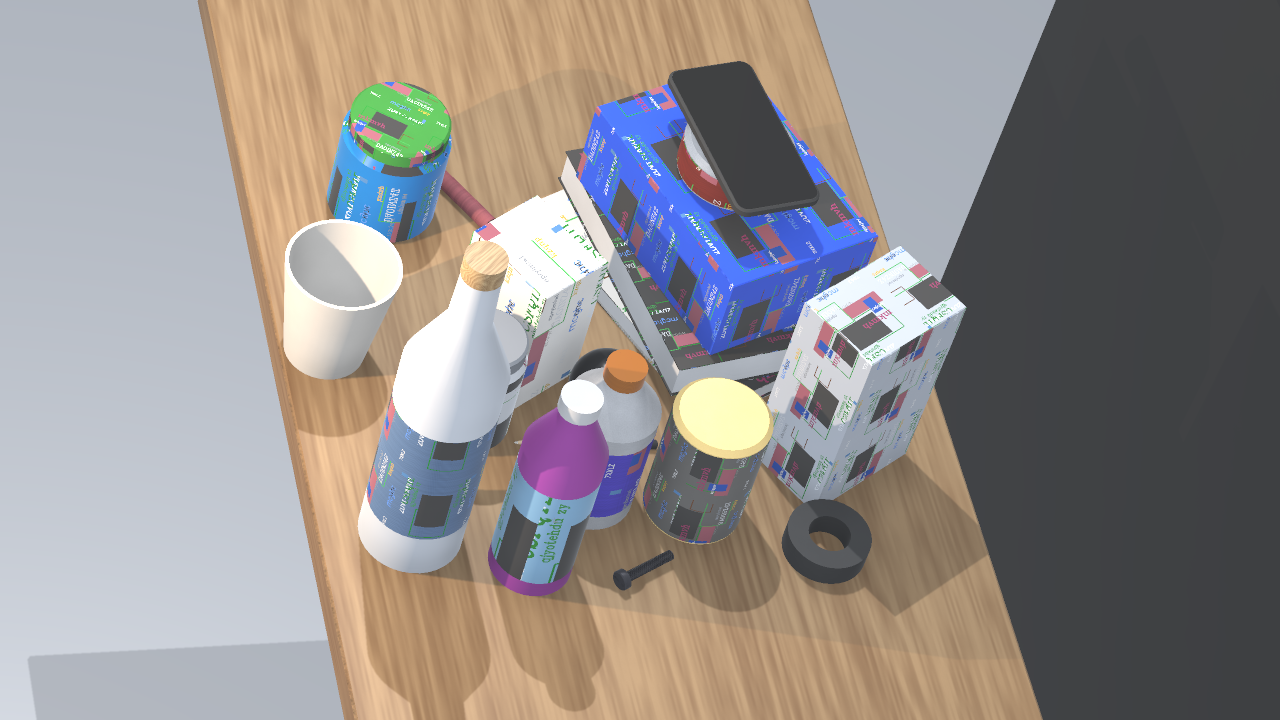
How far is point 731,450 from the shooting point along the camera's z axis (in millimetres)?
2937

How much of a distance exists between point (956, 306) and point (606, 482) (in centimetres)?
28.3

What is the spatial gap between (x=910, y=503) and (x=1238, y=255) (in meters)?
0.347

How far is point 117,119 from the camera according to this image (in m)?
4.292

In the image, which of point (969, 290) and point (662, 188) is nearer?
point (662, 188)

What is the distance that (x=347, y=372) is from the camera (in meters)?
3.045

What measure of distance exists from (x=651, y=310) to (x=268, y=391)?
108.3 centimetres

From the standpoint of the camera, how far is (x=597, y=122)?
3108 millimetres

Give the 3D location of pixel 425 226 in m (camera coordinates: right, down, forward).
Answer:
(-0.163, -0.101, 3.147)

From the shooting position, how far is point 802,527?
3.025 metres

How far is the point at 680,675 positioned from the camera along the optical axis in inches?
115.72

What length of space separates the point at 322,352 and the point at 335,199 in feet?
0.536

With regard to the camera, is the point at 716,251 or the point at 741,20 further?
the point at 741,20

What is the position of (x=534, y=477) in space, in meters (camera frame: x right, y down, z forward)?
(-0.073, 0.081, 2.865)

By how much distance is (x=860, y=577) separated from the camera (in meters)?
3.032

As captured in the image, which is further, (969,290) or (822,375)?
(969,290)

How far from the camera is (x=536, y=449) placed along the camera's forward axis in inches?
112.52
